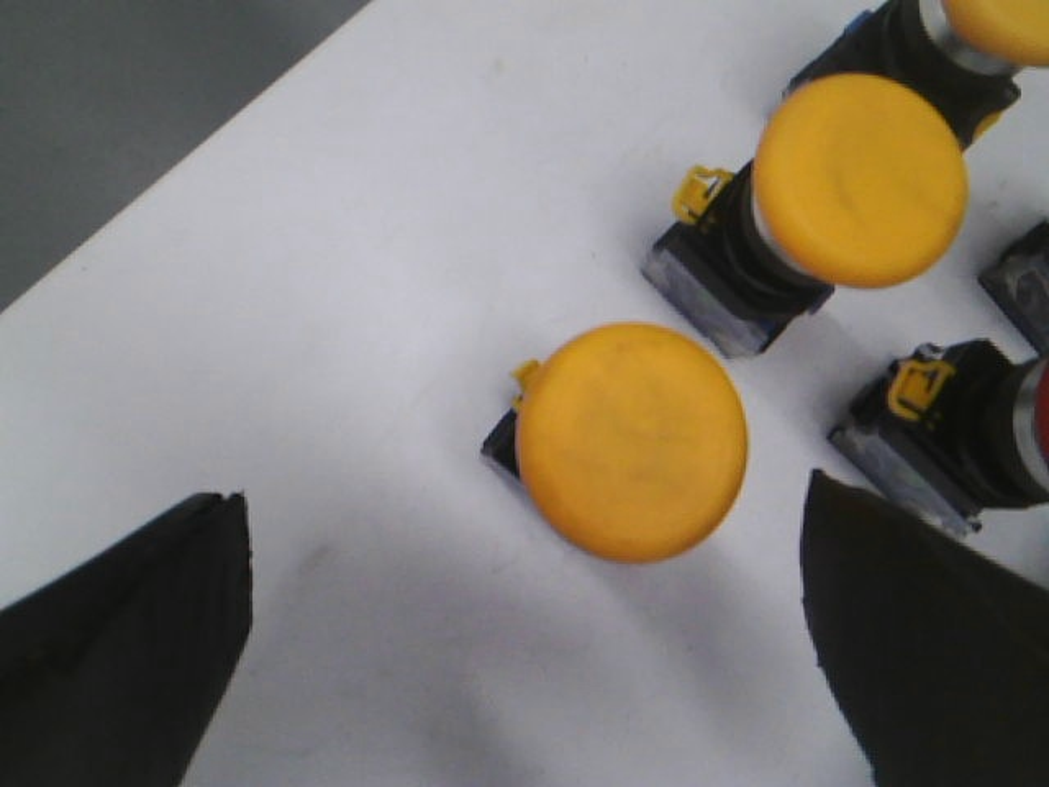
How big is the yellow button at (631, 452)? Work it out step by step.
Actual size ≈ 3.8 cm
Edge pixels: (631, 323), (631, 561)
Size in the image = 561 − 323 = 238 px
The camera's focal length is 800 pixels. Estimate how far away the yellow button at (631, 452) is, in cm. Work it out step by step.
Depth = focal length × actual size ÷ size in the image = 800 × 3.8 ÷ 238 = 12.8 cm
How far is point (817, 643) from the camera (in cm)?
11.0
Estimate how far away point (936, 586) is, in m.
0.085
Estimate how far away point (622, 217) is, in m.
0.215
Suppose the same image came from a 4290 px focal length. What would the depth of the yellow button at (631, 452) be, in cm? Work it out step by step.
Depth = focal length × actual size ÷ size in the image = 4290 × 3.8 ÷ 238 = 68.5 cm
